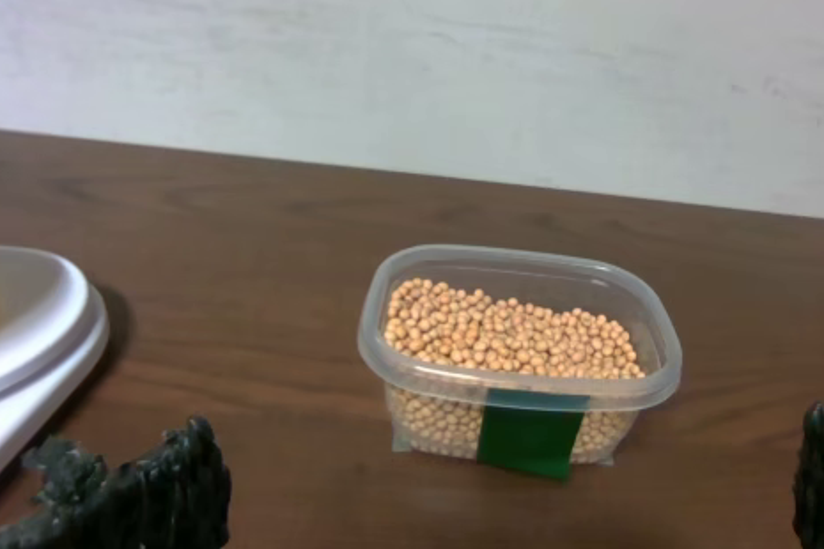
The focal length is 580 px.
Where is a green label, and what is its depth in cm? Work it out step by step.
Pixel: (527, 441)
Opposite edges: (482, 421), (574, 438)
Size in the image = sqrt((574 - 482)^2 + (438 - 421)^2) = 94 px
Actual size: about 4.5 cm
Distance from the camera = focal length * actual size / size in the image = 580 * 4.5 / 94 = 27.8 cm
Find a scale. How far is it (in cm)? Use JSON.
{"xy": [11, 374], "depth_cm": 26.7}
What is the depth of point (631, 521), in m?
0.279
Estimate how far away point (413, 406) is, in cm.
26.6
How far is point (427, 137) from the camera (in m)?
0.588
